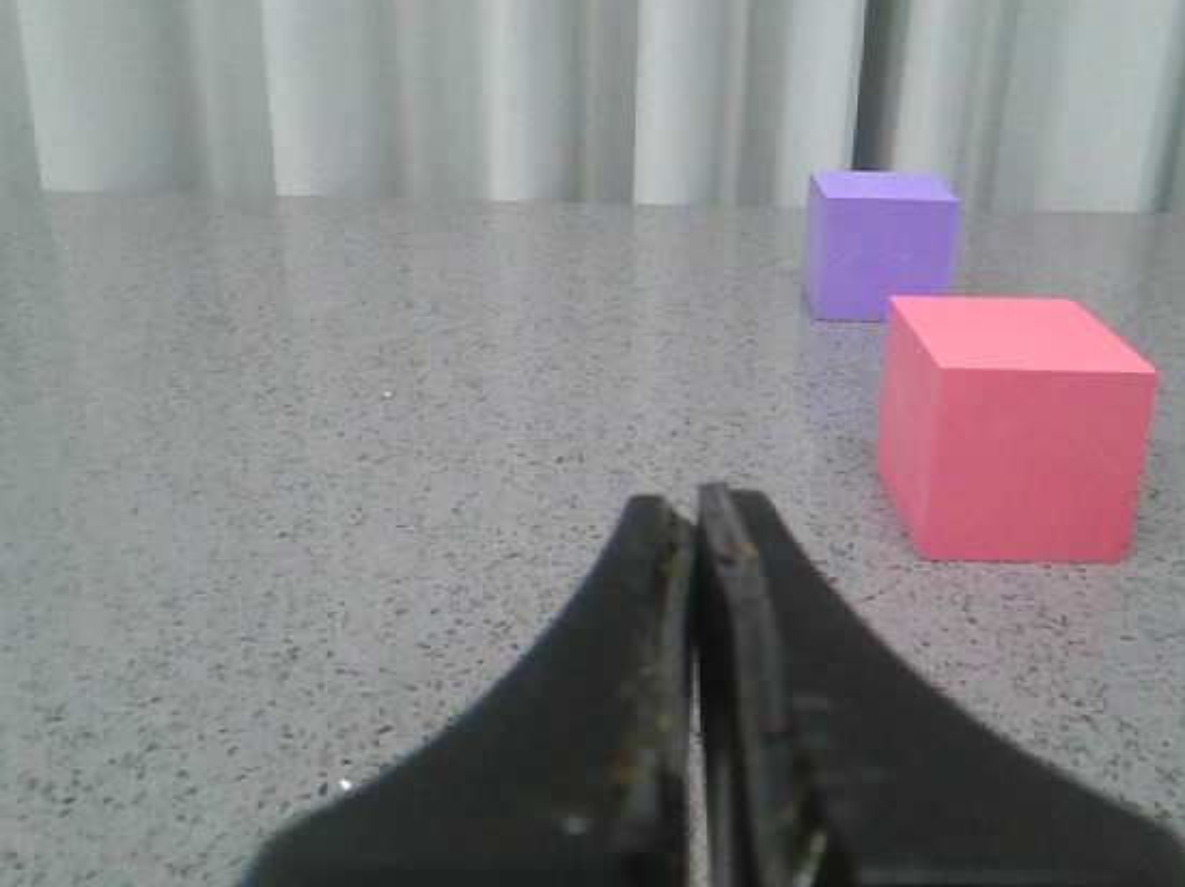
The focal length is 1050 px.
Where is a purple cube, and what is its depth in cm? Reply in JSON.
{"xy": [884, 229], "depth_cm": 48.3}
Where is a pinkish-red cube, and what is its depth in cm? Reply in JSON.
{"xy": [1018, 403], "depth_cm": 28.9}
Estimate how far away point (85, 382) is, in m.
0.404
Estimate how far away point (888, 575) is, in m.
0.298
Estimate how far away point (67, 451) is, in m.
0.351
